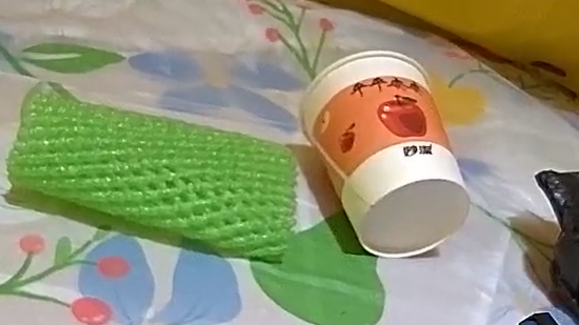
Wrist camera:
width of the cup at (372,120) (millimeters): 56
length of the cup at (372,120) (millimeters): 102
